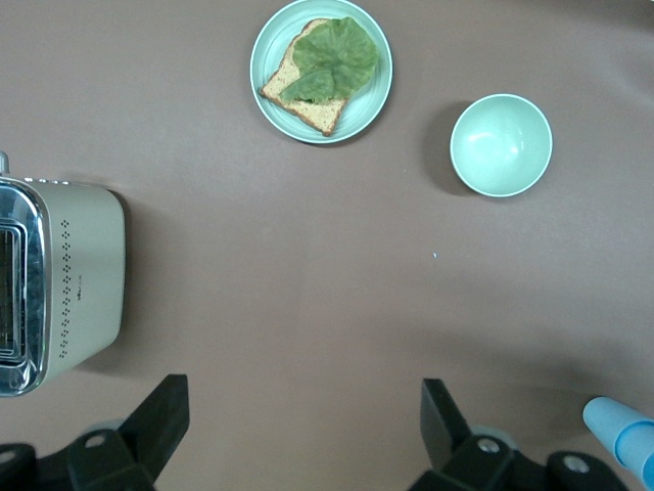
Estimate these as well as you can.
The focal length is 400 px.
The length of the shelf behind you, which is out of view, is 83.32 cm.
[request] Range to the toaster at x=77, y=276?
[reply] 49.5 centimetres
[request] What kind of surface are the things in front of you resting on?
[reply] A plain, smooth greyish-brown surface
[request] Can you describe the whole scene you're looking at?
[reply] You are looking down at a plain surface with a slice of bread topped with a green leaf on a plate near the top, and an empty bowl to its right. A toaster is partly in view on the left, and a light blue cylindrical object is at the lower right. Two black gripper parts reach in from the bottom edge.
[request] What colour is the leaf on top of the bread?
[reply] Green
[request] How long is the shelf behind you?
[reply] The shelf behind you is 83.32 cm long.
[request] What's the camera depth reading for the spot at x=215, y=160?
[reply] 59.2 centimetres
